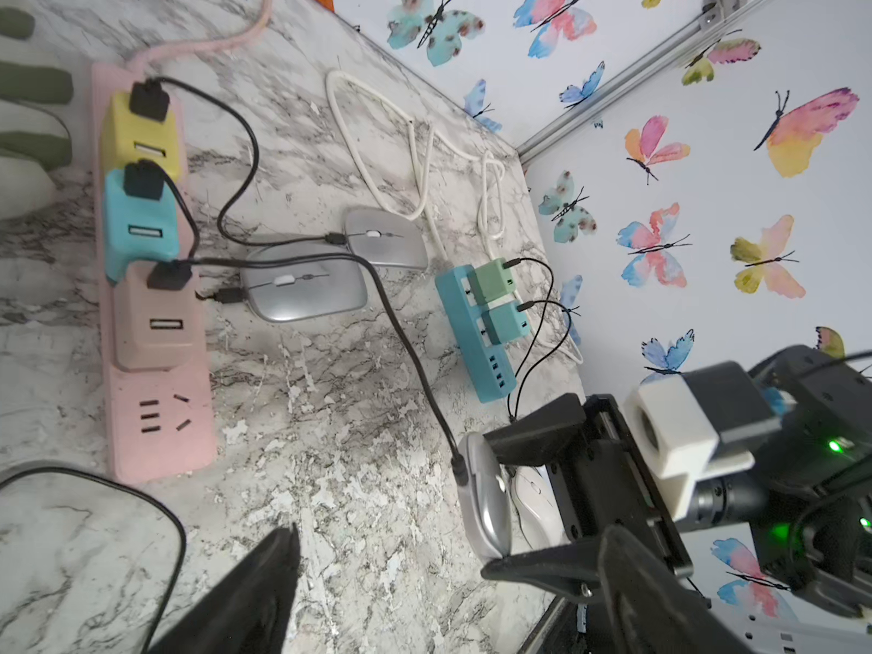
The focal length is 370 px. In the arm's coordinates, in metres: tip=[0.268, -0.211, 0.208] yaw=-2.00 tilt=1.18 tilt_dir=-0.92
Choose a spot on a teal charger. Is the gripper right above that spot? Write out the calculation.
Teal charger: pixel (141, 219)
Spot straight below the gripper: (188, 540)
Gap right in the image: about -0.079 m
Gap up in the image: about 0.124 m
Image right, in the arm's axes = (cos(yaw), sin(yaw)) = (cos(-2.00), sin(-2.00)) = (-0.416, -0.909)
Image up, in the arm's axes = (-sin(yaw), cos(yaw)) = (0.909, -0.416)
Move = gap right * image right + gap up * image up = -0.079 * (-0.416, -0.909) + 0.124 * (0.909, -0.416) = (0.146, 0.020) m
Target = tip + move = (0.268, -0.211) + (0.146, 0.020) = (0.414, -0.191) m
Length of the move = sqrt(0.146^2 + 0.020^2) = 0.147 m
Lined up (within 0.02 m)? 0.147 >= 0.02, so no
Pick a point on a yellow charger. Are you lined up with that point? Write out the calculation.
Yellow charger: pixel (134, 137)
Spot straight below the gripper: (188, 540)
Gap right in the image: about -0.094 m
Gap up in the image: about 0.163 m
Image right, in the arm's axes = (cos(yaw), sin(yaw)) = (cos(-2.00), sin(-2.00)) = (-0.416, -0.909)
Image up, in the arm's axes = (-sin(yaw), cos(yaw)) = (0.909, -0.416)
Move = gap right * image right + gap up * image up = -0.094 * (-0.416, -0.909) + 0.163 * (0.909, -0.416) = (0.187, 0.018) m
Target = tip + move = (0.268, -0.211) + (0.187, 0.018) = (0.455, -0.193) m
Length of the move = sqrt(0.187^2 + 0.018^2) = 0.188 m
Lined up (within 0.02 m)? 0.188 >= 0.02, so no
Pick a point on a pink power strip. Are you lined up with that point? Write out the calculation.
Pink power strip: pixel (159, 403)
Spot straight below the gripper: (188, 540)
Gap right in the image: about -0.040 m
Gap up in the image: about 0.061 m
Image right, in the arm's axes = (cos(yaw), sin(yaw)) = (cos(-2.00), sin(-2.00)) = (-0.416, -0.909)
Image up, in the arm's axes = (-sin(yaw), cos(yaw)) = (0.909, -0.416)
Move = gap right * image right + gap up * image up = -0.040 * (-0.416, -0.909) + 0.061 * (0.909, -0.416) = (0.072, 0.011) m
Target = tip + move = (0.268, -0.211) + (0.072, 0.011) = (0.340, -0.200) m
Length of the move = sqrt(0.072^2 + 0.011^2) = 0.073 m
Lined up (within 0.02 m)? 0.073 >= 0.02, so no
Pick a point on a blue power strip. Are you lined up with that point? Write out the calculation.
Blue power strip: pixel (486, 359)
Spot straight below the gripper: (188, 540)
Gap right in the image: about 0.257 m
Gap up in the image: about 0.179 m
Image right, in the arm's axes = (cos(yaw), sin(yaw)) = (cos(-2.00), sin(-2.00)) = (-0.416, -0.909)
Image up, in the arm's axes = (-sin(yaw), cos(yaw)) = (0.909, -0.416)
Move = gap right * image right + gap up * image up = 0.257 * (-0.416, -0.909) + 0.179 * (0.909, -0.416) = (0.056, -0.308) m
Target = tip + move = (0.268, -0.211) + (0.056, -0.308) = (0.324, -0.519) m
Length of the move = sqrt(0.056^2 + (-0.308)^2) = 0.313 m
Lined up (within 0.02 m)? 0.313 >= 0.02, so no
